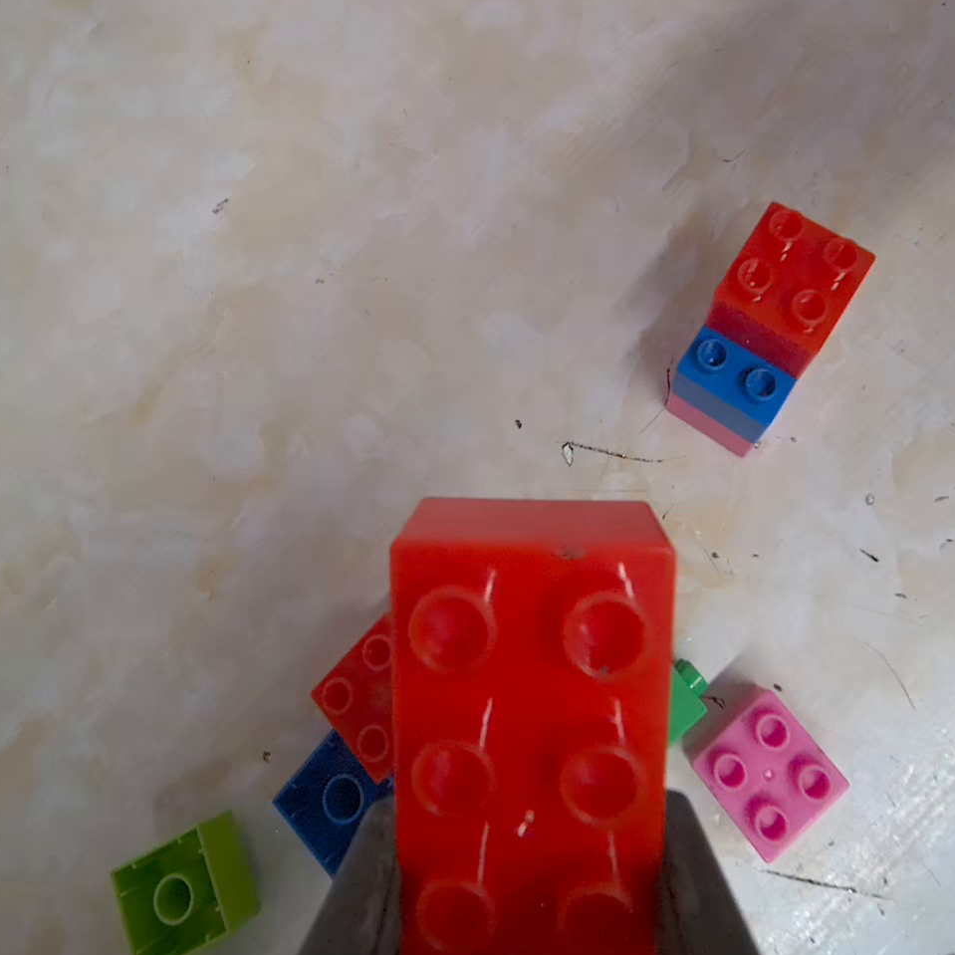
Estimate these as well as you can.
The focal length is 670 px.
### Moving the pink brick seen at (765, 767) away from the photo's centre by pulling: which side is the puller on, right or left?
Right

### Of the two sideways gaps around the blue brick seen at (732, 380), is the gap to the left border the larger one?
Yes

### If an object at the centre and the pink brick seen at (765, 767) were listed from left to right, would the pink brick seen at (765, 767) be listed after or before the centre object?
After

